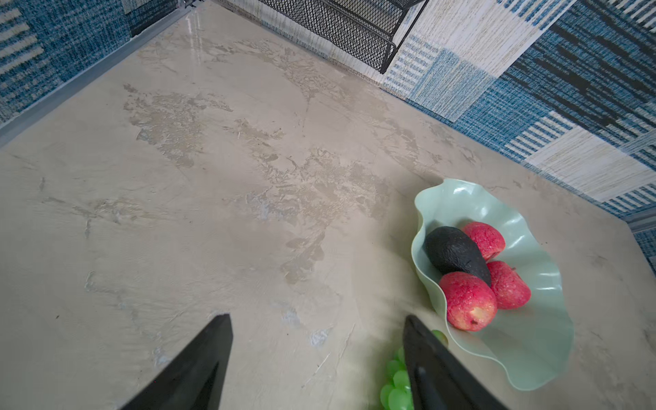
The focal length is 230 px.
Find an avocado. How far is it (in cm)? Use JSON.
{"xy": [452, 249], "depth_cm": 28.5}
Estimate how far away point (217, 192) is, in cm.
27.4
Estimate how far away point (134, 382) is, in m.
0.182
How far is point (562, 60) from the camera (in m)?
0.418
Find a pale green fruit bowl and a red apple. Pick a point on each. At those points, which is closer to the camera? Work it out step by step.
Pale green fruit bowl: pixel (527, 339), depth ≈ 27.5 cm
Red apple: pixel (470, 296), depth ≈ 24.0 cm
Depths: 24.0 < 27.5
Closer to the camera: red apple
